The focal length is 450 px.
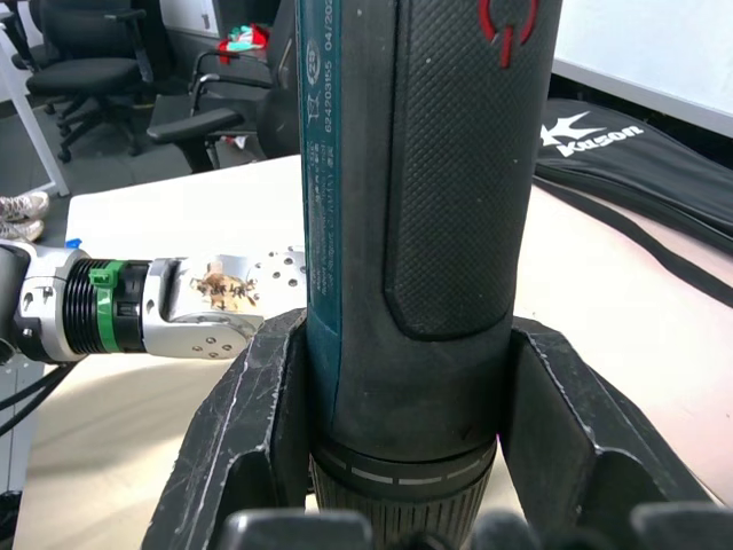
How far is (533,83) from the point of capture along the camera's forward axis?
6.1cm

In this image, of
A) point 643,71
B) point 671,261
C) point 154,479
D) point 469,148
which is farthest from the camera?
point 643,71

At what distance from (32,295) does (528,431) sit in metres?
0.275

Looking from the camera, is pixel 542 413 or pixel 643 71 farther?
pixel 643 71

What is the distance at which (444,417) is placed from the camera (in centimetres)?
7.4

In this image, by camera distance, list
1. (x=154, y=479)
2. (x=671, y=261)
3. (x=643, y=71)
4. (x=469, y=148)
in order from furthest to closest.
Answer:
1. (x=643, y=71)
2. (x=671, y=261)
3. (x=154, y=479)
4. (x=469, y=148)

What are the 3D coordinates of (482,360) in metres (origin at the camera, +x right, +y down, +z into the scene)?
(0.018, 0.014, 0.074)

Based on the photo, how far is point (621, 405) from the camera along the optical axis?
63mm

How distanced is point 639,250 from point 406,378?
47.7 centimetres

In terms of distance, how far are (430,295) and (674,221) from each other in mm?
517

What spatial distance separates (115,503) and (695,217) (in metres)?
0.556

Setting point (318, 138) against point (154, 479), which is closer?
point (318, 138)

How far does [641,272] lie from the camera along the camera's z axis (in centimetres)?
43.4

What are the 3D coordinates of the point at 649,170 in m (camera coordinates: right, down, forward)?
(0.335, -0.122, 0.535)

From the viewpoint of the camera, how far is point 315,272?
7.1cm

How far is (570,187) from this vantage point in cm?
55.2

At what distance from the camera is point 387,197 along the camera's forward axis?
0.062m

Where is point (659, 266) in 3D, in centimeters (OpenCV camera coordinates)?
(28.4, -0.6, 44.0)

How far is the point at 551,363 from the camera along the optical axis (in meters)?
0.070

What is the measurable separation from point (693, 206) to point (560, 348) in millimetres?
500

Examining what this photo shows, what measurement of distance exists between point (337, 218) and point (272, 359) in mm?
25

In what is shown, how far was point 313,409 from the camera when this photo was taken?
0.266ft

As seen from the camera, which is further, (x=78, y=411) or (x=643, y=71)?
(x=643, y=71)
